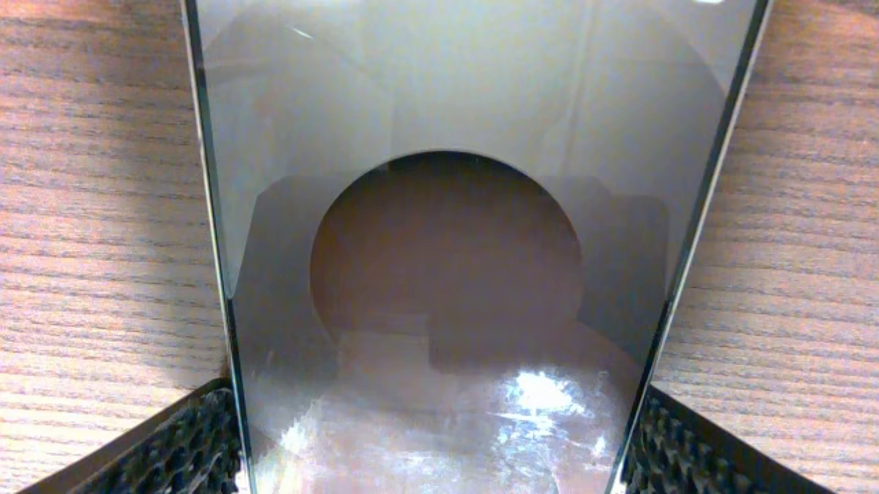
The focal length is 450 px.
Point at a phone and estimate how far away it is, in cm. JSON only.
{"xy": [462, 146], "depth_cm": 7.2}
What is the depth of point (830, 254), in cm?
8.2
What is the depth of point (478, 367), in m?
0.09
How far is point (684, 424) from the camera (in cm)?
7.2
